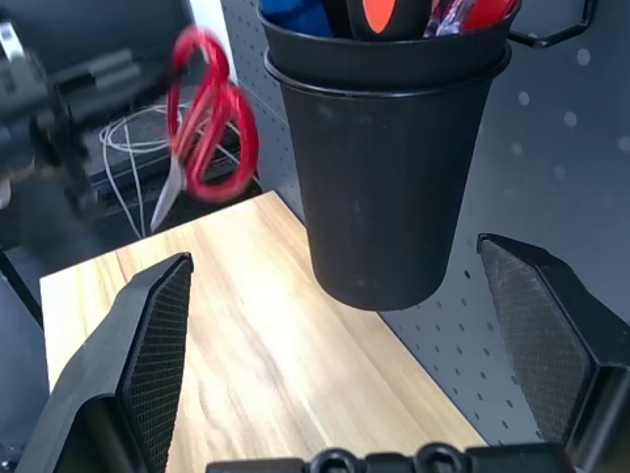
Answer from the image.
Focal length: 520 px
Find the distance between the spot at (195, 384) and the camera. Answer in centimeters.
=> Approximately 42.0 cm.
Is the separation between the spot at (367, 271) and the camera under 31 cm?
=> Yes.
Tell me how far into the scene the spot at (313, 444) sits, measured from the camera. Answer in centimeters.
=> Approximately 36.7 cm.
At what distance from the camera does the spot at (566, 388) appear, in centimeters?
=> Approximately 8.8 cm.
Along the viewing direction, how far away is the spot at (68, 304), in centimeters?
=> Approximately 51.2 cm.
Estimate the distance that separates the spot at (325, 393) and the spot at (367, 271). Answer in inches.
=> Approximately 9.3 in.
